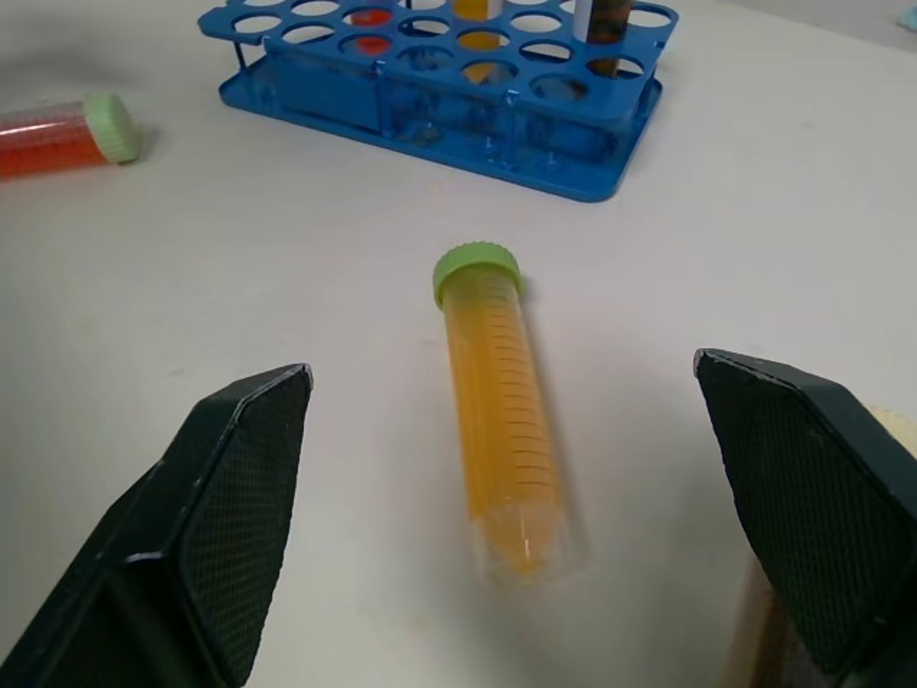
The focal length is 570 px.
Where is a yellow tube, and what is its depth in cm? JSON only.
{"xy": [502, 406], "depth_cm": 17.5}
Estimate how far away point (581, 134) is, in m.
0.28
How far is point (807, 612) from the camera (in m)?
0.07
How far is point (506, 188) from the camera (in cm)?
28.6
